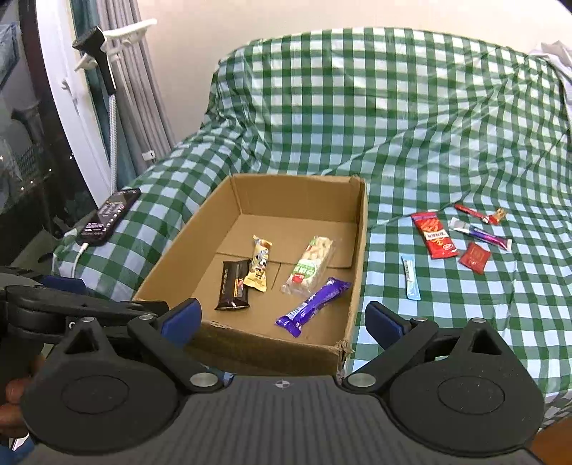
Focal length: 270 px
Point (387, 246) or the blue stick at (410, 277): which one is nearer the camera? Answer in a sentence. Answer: That's the blue stick at (410, 277).
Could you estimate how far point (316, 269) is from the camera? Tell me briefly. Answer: 40.4 cm.
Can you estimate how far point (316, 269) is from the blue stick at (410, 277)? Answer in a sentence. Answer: I get 17.0 cm.
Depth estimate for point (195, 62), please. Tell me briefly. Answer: About 82.2 cm from the camera.
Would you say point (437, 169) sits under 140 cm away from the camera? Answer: Yep
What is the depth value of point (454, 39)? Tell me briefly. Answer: Looks like 46.6 cm.
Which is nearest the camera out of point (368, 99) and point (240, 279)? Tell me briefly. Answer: Point (240, 279).
